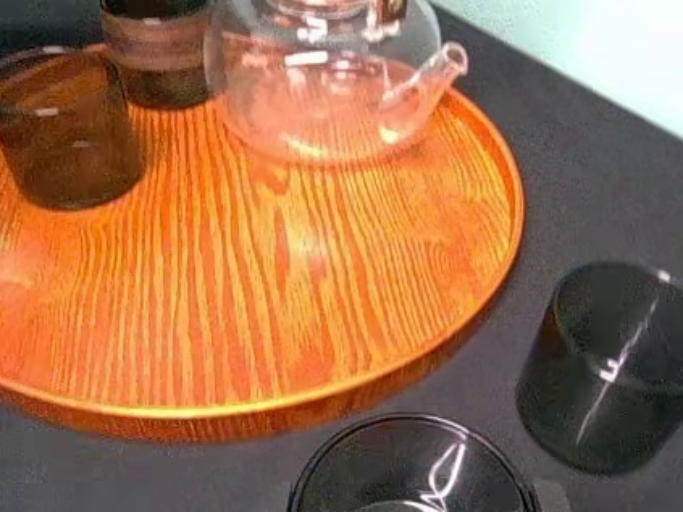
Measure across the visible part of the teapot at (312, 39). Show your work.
Actual size ≈ 13.3 cm
Endpoints: (205, 39), (439, 39)
Size in pixels = 439 - 205 = 234 px
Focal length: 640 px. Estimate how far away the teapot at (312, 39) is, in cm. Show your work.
Depth = focal length · actual size / size in pixels = 640 · 13.3 / 234 = 36.4 cm
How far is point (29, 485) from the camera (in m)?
0.233
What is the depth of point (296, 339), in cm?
28.6
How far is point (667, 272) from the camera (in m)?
0.341
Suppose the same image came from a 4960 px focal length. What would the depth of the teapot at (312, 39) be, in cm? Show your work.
Depth = focal length · actual size / size in pixels = 4960 · 13.3 / 234 = 281.9 cm
